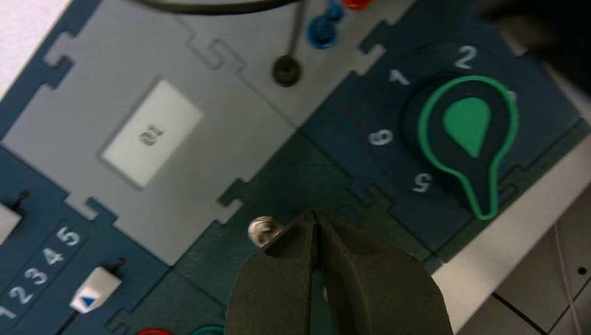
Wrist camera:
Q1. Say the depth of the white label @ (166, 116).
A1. 5.6 in

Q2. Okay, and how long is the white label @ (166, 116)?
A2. 1.9 in

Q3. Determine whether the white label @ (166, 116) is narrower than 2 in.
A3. yes

